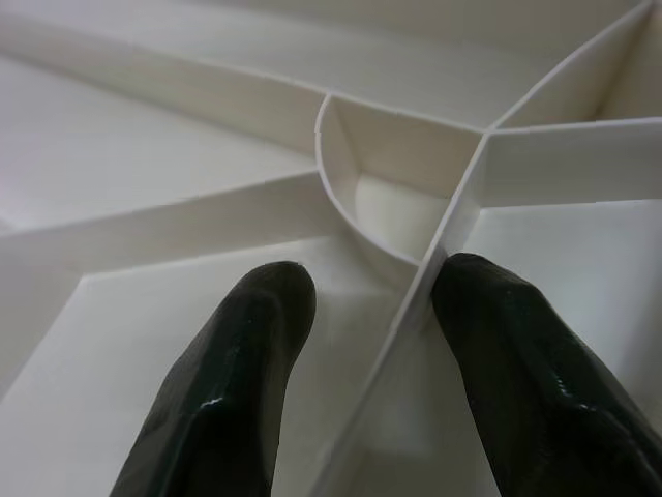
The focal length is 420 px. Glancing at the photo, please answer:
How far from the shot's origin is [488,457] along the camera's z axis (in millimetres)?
71

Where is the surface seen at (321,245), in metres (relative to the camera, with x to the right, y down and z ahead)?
(-0.005, -0.001, 0.131)

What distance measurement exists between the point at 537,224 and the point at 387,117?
48 mm

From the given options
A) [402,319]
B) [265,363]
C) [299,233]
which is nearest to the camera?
[265,363]

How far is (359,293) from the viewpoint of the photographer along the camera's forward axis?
0.119 metres

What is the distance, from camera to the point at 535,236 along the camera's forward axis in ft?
0.361

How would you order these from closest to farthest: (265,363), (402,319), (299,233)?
(265,363)
(402,319)
(299,233)

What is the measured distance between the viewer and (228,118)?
0.155 metres

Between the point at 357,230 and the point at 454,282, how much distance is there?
37 mm

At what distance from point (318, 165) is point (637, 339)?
8.3 cm

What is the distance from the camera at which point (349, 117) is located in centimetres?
11.2

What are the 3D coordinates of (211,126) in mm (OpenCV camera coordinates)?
(-49, -48, 166)

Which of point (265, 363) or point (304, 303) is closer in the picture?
point (265, 363)

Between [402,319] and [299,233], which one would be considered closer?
[402,319]

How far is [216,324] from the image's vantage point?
0.068 meters

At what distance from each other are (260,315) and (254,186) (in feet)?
0.241

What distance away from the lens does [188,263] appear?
0.147 meters

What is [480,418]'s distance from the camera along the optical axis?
0.072m

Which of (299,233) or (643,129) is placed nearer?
(643,129)

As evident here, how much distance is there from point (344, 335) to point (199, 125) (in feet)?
0.359

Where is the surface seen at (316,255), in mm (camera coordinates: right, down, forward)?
(-6, 2, 129)

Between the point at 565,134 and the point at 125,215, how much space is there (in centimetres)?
13.0

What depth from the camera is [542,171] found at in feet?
0.339
